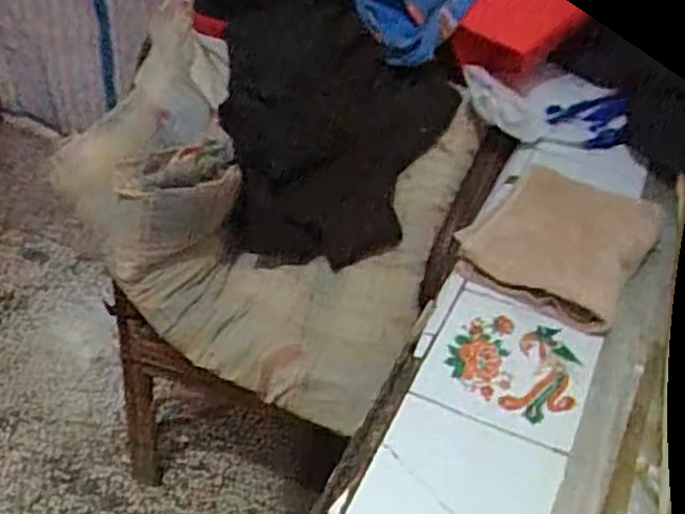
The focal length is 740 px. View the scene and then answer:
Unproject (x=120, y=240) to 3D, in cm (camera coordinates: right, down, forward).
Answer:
(-29.9, -2.2, 99.2)

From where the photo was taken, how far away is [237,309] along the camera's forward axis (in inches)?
43.63

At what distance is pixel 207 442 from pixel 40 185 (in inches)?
38.17

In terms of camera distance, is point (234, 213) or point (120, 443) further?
point (120, 443)

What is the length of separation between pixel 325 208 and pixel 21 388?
3.021ft

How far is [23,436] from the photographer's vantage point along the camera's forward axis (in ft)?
5.050

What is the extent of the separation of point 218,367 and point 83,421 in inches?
25.90

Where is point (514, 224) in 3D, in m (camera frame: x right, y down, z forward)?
(0.194, -0.037, 0.829)

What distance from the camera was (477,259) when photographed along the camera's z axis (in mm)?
796

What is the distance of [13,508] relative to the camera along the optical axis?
1411 mm

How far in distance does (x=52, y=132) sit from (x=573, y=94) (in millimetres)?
1850

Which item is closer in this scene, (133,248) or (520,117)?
(133,248)

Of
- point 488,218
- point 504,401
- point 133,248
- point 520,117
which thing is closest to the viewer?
point 504,401

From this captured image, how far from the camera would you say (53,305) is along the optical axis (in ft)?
6.091

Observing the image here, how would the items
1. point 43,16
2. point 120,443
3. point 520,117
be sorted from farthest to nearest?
point 43,16, point 120,443, point 520,117

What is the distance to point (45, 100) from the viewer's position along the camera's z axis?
2343 millimetres

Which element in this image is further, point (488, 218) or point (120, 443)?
point (120, 443)

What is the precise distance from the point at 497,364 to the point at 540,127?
54.0 centimetres

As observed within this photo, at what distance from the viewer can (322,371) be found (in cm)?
101.5

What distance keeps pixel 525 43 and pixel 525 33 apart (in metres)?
0.027

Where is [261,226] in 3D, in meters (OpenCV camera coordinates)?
(-0.123, -0.047, 1.118)

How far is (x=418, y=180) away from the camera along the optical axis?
1.078 metres

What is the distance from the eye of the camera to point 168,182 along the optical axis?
3.068ft
